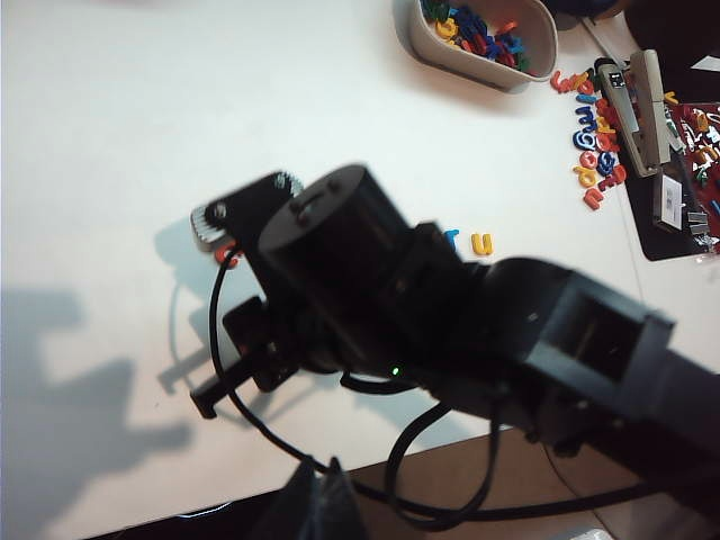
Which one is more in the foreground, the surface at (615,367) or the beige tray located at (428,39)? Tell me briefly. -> The surface at (615,367) is closer.
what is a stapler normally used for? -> it's used for fastening sheets of paper together with staples.
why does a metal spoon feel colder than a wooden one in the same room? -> metal conducts heat away from your hand faster than wood does.
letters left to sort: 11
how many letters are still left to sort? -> 11 letters
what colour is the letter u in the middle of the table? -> the letter u is yellow.
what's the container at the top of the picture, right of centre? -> it's a small beige tub holding colourful plastic letters.
